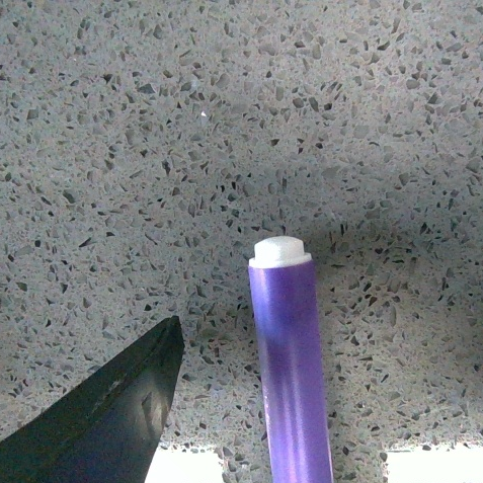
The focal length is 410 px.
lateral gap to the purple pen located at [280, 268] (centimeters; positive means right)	-1.4
